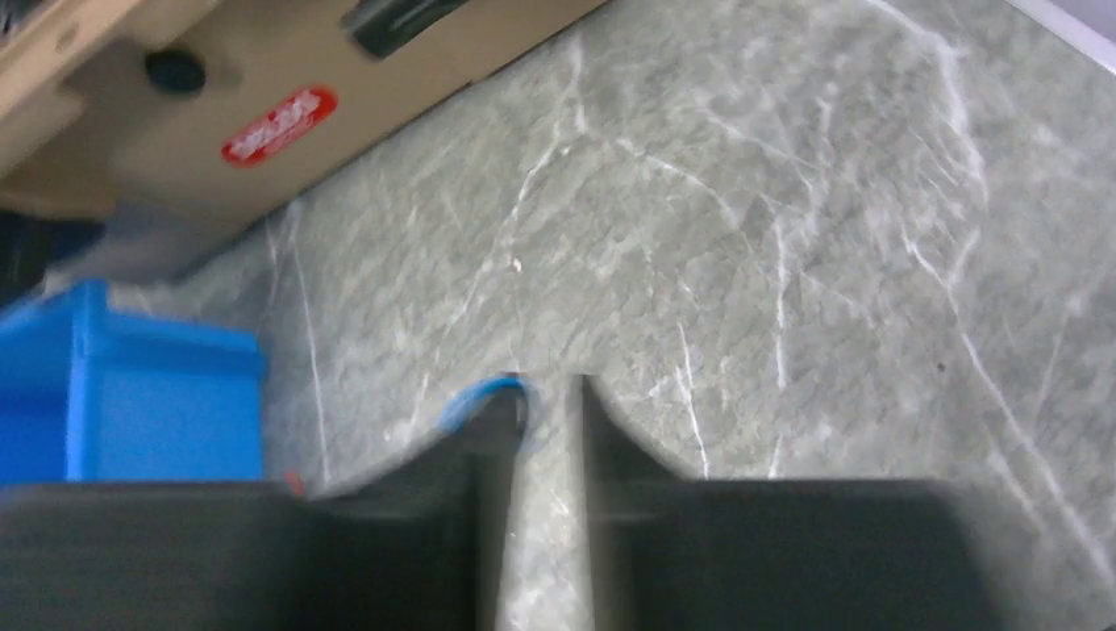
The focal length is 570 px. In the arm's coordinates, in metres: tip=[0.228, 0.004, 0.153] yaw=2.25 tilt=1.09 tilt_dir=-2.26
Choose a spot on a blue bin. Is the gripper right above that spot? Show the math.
Blue bin: at (129, 388)
Where the gripper would land: (666, 401)
Gap right in the image ≈ -0.269 m
Gap up in the image ≈ 0.006 m
Image right, in the arm's axes = (cos(yaw), sin(yaw)) = (cos(2.25), sin(2.25)) = (-0.628, 0.778)
Image up, in the arm's axes = (-sin(yaw), cos(yaw)) = (-0.778, -0.628)
Move = gap right × image right + gap up × image up = -0.269 × (-0.628, 0.778) + 0.006 × (-0.778, -0.628) = (0.164, -0.213) m
Target = tip + move = (0.228, 0.004) + (0.164, -0.213) = (0.392, -0.209) m
Length of the move = √(0.164² + (-0.213)²) = 0.269 m
Lined up (within 0.02 m)? 0.269 ≥ 0.02, so no
